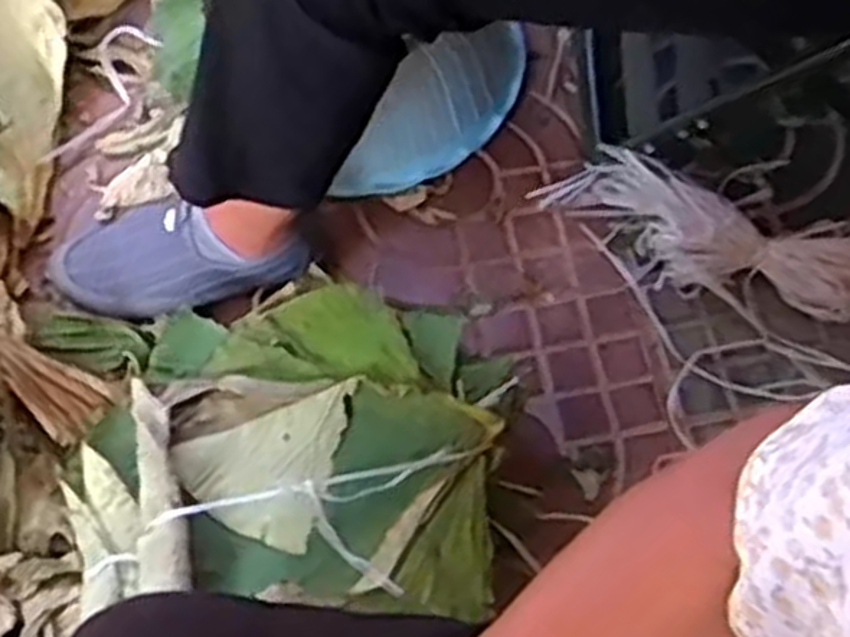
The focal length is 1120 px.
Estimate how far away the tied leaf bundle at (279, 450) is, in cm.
96.1
